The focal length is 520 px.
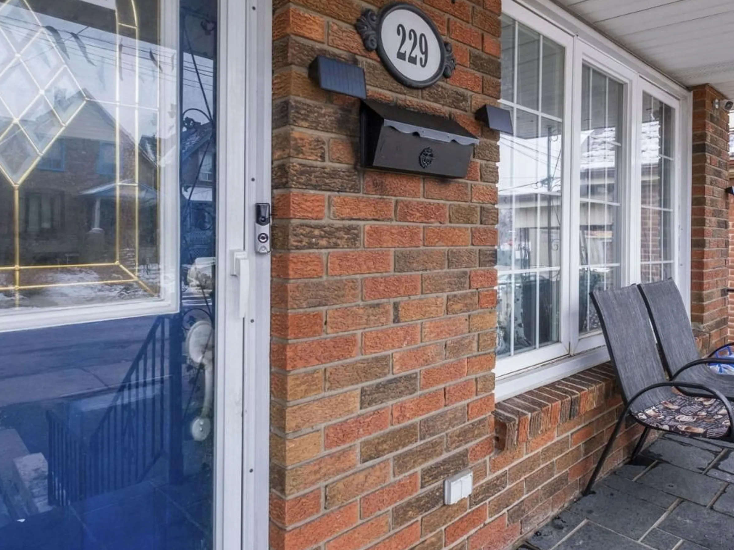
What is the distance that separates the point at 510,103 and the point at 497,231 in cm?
70

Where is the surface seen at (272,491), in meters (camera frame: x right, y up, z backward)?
(-0.24, -0.57, -1.49)

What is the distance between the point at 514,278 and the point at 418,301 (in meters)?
0.90

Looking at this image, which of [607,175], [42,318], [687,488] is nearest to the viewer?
[42,318]

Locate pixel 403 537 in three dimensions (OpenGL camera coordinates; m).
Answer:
(0.13, -0.82, -1.71)

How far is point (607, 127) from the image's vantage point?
297 centimetres

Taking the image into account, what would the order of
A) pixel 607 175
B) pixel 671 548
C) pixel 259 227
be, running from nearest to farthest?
pixel 259 227 < pixel 671 548 < pixel 607 175

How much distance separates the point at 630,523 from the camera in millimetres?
2234

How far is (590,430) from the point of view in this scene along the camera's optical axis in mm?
2568

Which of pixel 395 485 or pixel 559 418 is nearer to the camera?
pixel 395 485

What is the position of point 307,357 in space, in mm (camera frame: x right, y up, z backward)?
(-146, -212, -1432)

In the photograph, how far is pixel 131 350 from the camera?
134 centimetres

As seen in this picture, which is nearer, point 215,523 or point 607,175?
point 215,523

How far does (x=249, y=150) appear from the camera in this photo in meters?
1.43

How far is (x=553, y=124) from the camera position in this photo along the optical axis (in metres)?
2.53

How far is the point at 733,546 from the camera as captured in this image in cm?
203

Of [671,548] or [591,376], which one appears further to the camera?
[591,376]

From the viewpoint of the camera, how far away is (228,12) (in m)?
1.38

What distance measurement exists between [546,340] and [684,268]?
1.92 meters

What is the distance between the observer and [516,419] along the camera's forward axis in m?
2.04

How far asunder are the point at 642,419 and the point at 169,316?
2127 mm

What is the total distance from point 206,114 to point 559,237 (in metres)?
1.87

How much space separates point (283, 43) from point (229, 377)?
0.89m
